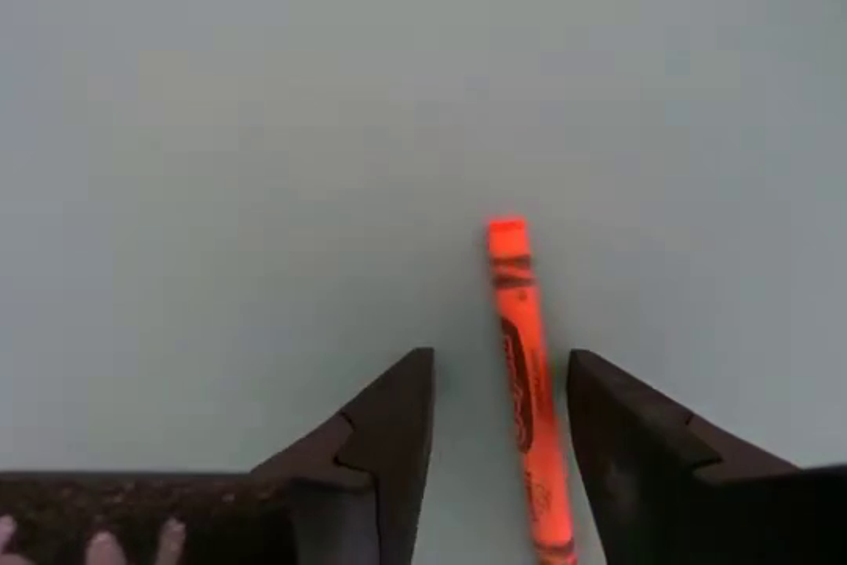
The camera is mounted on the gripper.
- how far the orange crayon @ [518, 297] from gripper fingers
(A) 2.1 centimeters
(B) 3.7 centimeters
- A
